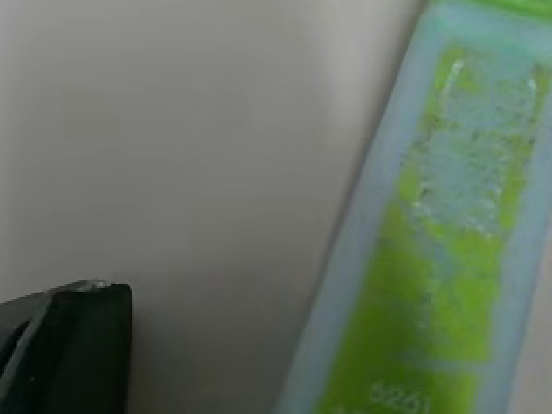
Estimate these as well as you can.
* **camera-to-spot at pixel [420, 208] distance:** 9 centimeters
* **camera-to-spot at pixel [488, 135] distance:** 9 centimeters
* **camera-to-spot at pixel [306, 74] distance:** 12 centimeters
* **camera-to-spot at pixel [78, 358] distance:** 8 centimeters
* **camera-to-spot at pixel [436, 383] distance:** 8 centimeters
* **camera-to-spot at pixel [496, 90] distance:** 10 centimeters
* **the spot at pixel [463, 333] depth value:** 8 centimeters
